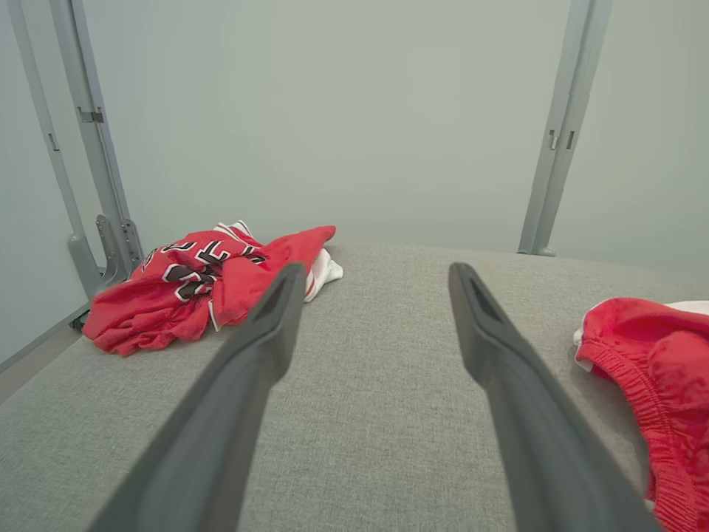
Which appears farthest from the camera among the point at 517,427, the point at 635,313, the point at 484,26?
the point at 484,26

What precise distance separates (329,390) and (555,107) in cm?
70.1

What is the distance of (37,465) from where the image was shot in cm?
23.4

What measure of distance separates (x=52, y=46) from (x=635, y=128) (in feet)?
3.862

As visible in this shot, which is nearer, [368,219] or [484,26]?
[484,26]

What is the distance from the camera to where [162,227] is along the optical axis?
928 millimetres

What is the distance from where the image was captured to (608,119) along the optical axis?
673mm

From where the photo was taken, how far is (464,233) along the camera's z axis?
818mm

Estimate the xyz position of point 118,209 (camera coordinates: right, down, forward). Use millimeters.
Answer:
(-594, -143, 913)

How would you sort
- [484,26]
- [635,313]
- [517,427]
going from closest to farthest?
[517,427]
[635,313]
[484,26]

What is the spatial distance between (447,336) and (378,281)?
0.368ft

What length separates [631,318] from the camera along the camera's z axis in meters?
0.280

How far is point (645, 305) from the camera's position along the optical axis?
0.277 meters

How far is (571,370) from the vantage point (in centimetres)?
29.0

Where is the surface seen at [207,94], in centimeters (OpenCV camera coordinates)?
(-31.3, -36.4, 76.2)

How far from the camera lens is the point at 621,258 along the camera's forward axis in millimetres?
788

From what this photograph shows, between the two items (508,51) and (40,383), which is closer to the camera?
(40,383)

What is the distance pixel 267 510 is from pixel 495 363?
196mm

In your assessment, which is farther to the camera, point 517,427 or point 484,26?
point 484,26

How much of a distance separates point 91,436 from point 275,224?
0.667 metres

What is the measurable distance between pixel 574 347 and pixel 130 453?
353 millimetres

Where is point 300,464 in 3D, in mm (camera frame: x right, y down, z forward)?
(-34, 126, 232)

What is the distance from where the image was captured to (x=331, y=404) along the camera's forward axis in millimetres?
268
